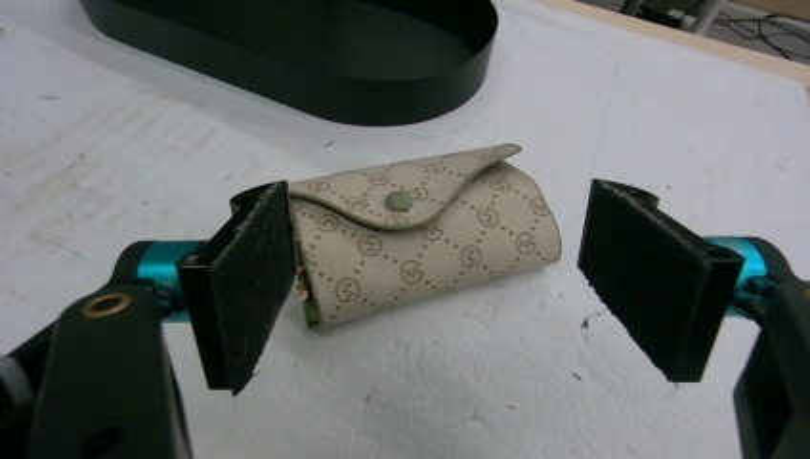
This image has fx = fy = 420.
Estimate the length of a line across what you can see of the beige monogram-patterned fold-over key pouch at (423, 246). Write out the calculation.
Real size ≈ 5.6 cm
Edges: (400, 163), (437, 293)
Size in pixels = sqrt((437 - 400)^2 + (293 - 163)^2) = 135 px
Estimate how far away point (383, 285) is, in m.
0.150
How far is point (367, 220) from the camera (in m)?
0.150
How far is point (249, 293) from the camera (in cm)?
8.3
